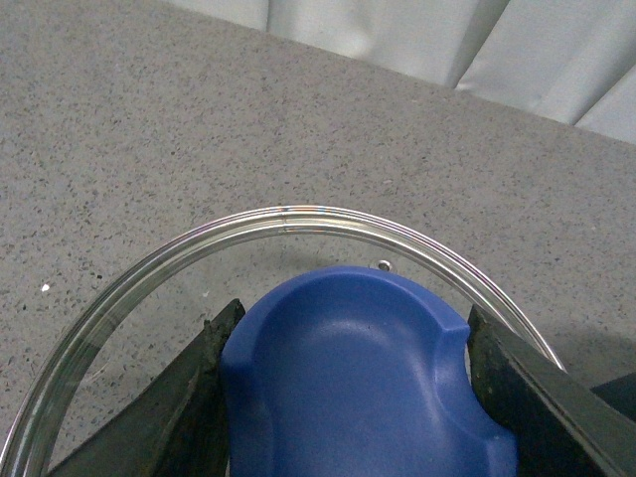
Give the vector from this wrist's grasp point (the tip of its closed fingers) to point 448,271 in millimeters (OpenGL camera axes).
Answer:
(39, 9, -46)

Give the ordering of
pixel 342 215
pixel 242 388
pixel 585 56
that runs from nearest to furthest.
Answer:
1. pixel 242 388
2. pixel 342 215
3. pixel 585 56

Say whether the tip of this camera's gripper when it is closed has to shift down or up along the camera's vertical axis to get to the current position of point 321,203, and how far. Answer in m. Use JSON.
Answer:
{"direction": "up", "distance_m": 0.046}

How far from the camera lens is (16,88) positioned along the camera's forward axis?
27.6cm

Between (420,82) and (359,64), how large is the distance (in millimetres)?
62

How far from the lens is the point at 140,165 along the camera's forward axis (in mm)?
254

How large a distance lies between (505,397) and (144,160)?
24.7 centimetres

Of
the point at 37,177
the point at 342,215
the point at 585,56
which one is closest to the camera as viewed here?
the point at 342,215

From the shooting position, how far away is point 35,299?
0.191 meters

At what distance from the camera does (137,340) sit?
0.617 feet

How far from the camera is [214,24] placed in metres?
0.377

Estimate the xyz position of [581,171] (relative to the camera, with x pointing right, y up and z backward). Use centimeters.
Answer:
(23.1, 6.5, -34.3)

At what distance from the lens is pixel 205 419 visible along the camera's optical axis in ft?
0.244

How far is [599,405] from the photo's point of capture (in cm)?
6.5

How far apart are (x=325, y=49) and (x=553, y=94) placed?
0.731 ft

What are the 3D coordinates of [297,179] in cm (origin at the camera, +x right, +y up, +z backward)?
(-1.4, 4.5, -27.2)

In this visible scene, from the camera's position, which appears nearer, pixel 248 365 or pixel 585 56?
pixel 248 365

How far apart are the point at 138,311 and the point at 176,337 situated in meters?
0.025

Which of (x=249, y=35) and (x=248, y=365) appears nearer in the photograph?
(x=248, y=365)

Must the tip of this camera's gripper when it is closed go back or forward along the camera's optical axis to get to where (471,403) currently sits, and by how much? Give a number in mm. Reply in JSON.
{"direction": "back", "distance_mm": 24}

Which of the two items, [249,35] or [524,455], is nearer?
[524,455]

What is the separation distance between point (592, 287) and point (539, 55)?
0.212 meters

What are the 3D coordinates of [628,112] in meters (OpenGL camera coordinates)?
(0.290, 0.123, -0.366)

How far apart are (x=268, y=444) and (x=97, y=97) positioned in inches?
11.73

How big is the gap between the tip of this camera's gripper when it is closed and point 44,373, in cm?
8.8

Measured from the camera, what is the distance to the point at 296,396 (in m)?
0.079

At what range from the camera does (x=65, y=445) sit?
0.162 m
